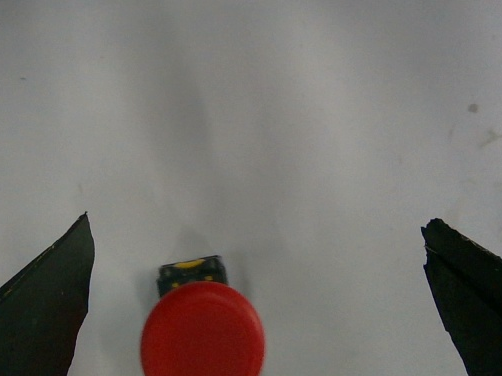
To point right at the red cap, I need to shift 0.5 inches left and 1.5 inches down.
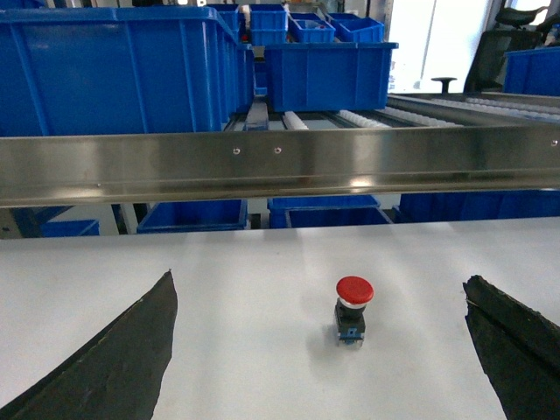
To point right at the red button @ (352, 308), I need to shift 2.3 inches right and 7.6 inches down.
